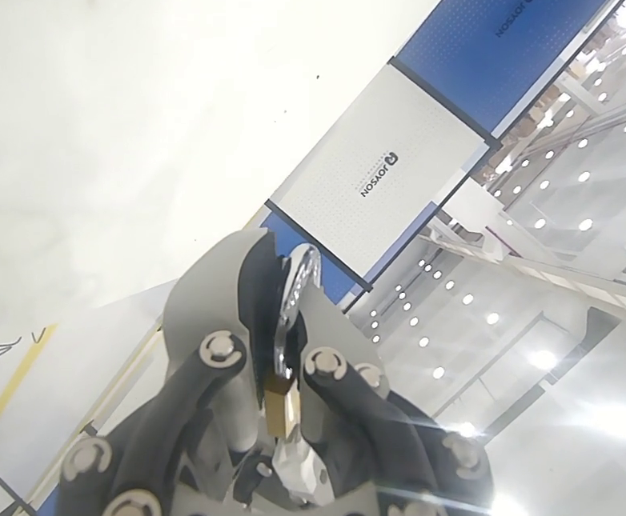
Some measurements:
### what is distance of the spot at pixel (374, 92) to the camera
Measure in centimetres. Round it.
305 cm

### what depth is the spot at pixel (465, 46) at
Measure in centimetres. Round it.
289 cm

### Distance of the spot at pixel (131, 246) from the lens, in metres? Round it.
0.35 m

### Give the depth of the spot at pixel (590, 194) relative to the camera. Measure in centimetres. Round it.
611 cm

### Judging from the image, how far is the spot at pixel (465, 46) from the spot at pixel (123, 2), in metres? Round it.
3.33 m

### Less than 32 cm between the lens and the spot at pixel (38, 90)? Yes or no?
Yes

